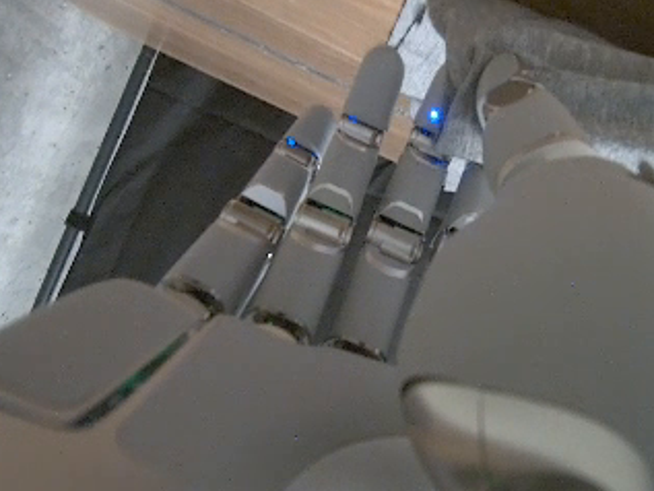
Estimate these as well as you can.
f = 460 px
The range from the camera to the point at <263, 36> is 43.7 cm.
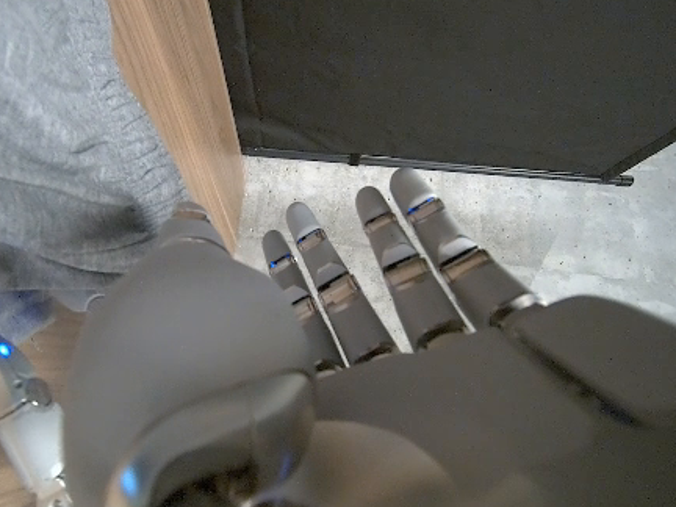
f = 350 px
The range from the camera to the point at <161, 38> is 35.6 cm.
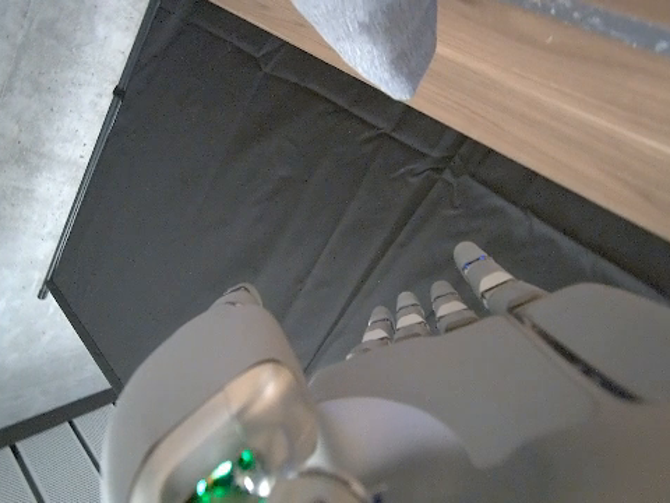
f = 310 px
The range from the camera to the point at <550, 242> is 43.9 cm.
